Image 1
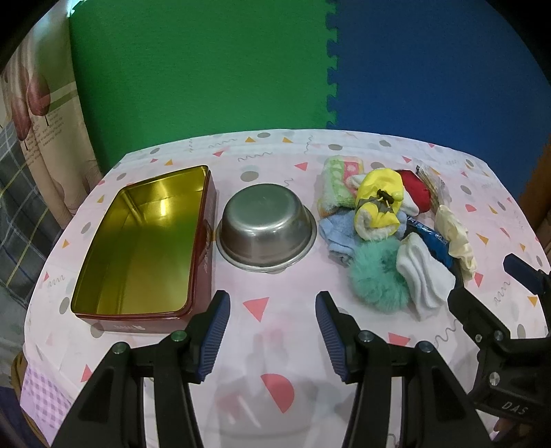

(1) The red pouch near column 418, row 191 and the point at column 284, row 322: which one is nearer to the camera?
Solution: The point at column 284, row 322.
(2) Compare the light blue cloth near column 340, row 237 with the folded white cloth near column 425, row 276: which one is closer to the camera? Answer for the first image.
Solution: The folded white cloth.
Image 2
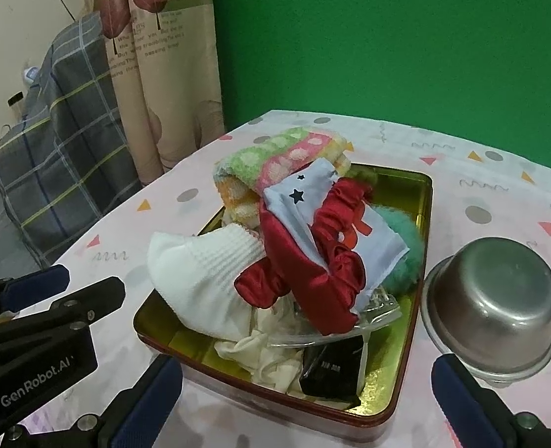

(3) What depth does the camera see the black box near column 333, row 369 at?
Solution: Approximately 15.5 cm.
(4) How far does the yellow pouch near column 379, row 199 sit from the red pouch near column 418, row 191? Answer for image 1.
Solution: Approximately 10.5 cm.
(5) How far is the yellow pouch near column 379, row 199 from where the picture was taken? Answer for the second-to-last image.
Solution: Approximately 19.6 cm.
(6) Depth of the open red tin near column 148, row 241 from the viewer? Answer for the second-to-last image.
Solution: Approximately 27.9 cm.
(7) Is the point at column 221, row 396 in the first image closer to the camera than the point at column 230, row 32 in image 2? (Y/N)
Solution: Y.
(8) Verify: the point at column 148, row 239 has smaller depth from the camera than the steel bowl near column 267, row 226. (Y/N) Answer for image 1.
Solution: N.
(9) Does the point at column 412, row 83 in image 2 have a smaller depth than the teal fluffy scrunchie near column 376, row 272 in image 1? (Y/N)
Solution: N.
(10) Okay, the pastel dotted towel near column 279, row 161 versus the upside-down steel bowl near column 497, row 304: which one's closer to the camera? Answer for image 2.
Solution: The upside-down steel bowl.
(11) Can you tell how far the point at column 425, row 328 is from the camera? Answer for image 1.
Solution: Approximately 16.6 cm.
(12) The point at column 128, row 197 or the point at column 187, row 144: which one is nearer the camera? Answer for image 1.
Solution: The point at column 128, row 197.
